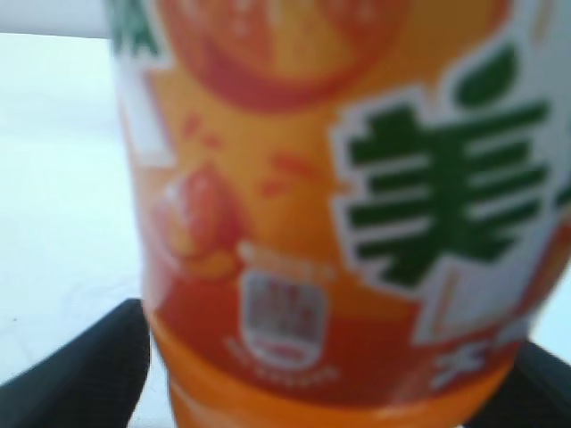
### Checking: how far is pixel (x=26, y=40) from my camera right now? [inches]
20.2

### Please tell me the depth of pixel (x=119, y=180) as seen from the camera. [inches]
11.4

### depth of pixel (x=111, y=291)
[inches]
8.3

### Pixel (x=78, y=190) and pixel (x=556, y=318): which of them is farther from the lens?
pixel (x=78, y=190)

### Camera-to-pixel (x=31, y=240) range? [inches]
9.4

### I want to know how far pixel (x=53, y=258) is from the camera. [inches]
9.0

### distance from pixel (x=53, y=258) to pixel (x=31, y=240)? [inches]
0.9

### Give the 3D distance separating pixel (x=26, y=40) and pixel (x=78, y=190). [inches]
13.4

